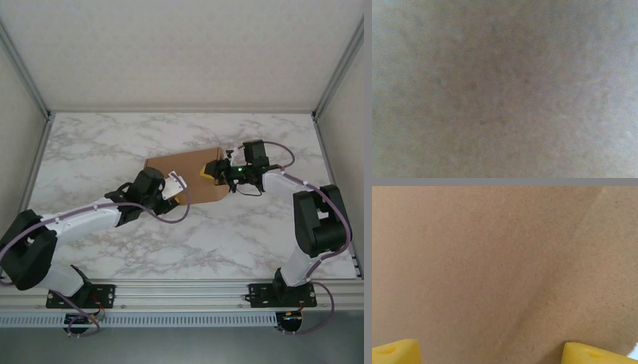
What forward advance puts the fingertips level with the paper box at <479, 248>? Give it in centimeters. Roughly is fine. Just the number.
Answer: 3
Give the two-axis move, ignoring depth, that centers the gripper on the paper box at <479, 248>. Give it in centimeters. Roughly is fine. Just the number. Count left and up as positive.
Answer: 1, 3
